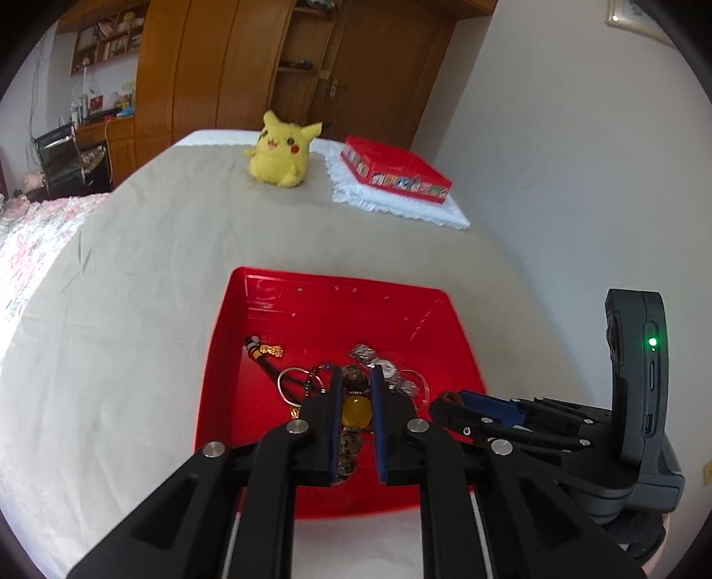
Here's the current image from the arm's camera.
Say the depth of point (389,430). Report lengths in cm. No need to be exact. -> It's roughly 8 cm from the lens.
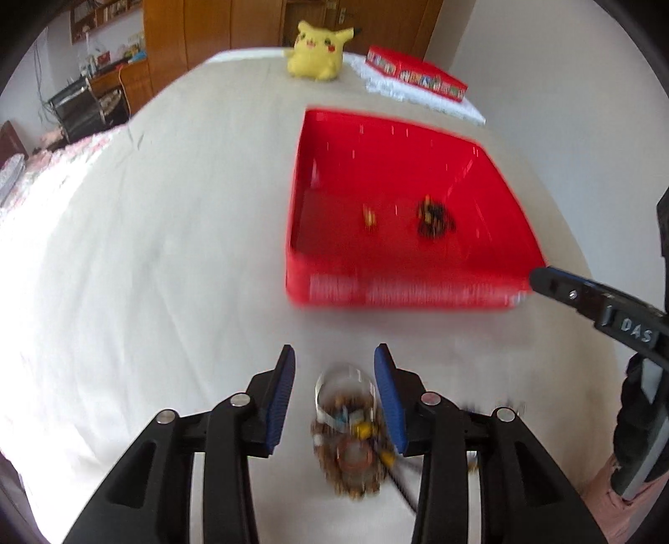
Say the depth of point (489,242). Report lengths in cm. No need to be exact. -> It's roughly 28 cm from the lens.
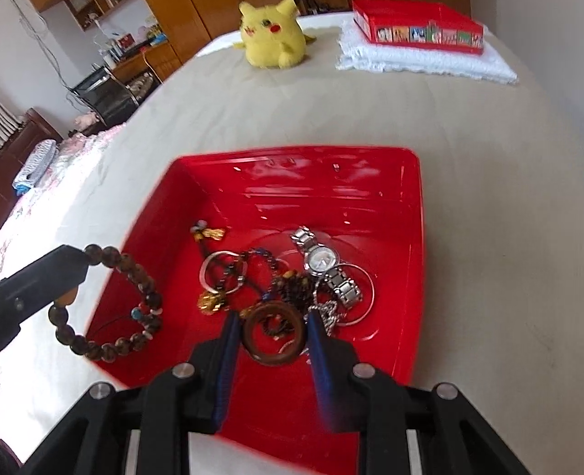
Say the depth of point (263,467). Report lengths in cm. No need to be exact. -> It's roughly 16 cm from the lens.
